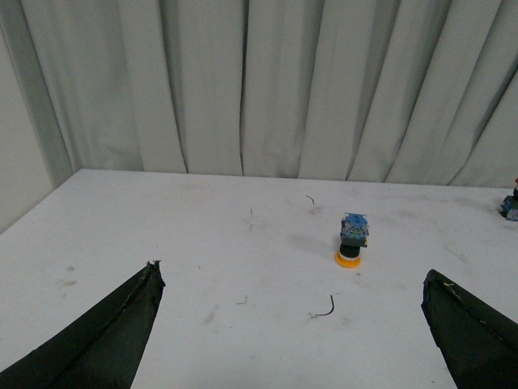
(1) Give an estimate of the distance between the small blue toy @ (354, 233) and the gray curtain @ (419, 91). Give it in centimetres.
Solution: 32.4 cm
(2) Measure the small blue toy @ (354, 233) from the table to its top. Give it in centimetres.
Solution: 7.5 cm
